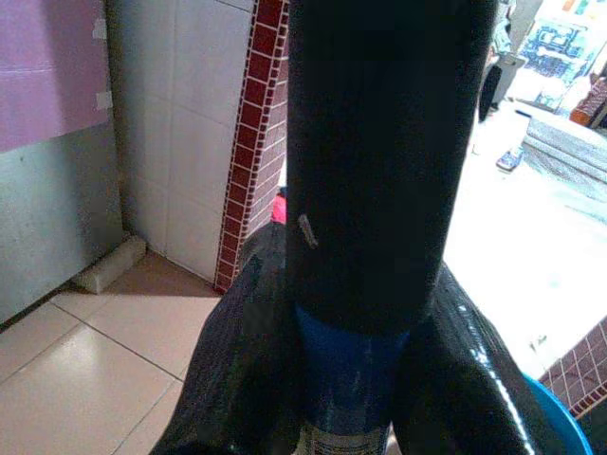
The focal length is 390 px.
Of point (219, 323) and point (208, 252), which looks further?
point (208, 252)

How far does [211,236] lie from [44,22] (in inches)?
22.78

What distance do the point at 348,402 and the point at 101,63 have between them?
2.995ft

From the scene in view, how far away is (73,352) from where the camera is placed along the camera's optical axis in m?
0.884

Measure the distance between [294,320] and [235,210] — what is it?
914 millimetres

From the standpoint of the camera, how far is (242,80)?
2.630 ft

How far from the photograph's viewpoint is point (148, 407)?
83.3 cm

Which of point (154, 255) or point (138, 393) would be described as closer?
point (138, 393)

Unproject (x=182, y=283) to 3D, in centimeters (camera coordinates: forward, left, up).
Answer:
(110.9, 36.1, -17.6)

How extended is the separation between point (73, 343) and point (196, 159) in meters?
0.525

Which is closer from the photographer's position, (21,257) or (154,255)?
(21,257)

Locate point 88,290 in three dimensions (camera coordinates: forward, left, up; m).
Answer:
(1.015, 0.583, -0.180)

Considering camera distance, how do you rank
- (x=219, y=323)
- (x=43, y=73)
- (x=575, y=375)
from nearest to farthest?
(x=219, y=323)
(x=43, y=73)
(x=575, y=375)

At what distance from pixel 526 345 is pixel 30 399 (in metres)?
1.336

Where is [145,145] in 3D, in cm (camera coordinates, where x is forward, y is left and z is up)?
(100.5, 42.6, 20.4)

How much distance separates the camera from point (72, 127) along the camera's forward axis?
77.7 centimetres

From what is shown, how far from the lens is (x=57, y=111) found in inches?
28.88

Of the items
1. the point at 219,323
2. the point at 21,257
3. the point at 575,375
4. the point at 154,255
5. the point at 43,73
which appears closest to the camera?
the point at 219,323

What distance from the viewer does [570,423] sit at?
2.386 ft

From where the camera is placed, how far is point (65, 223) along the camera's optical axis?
0.864m

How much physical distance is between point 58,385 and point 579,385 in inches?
45.98

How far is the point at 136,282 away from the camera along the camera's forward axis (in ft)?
3.529

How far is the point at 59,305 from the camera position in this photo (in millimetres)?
963
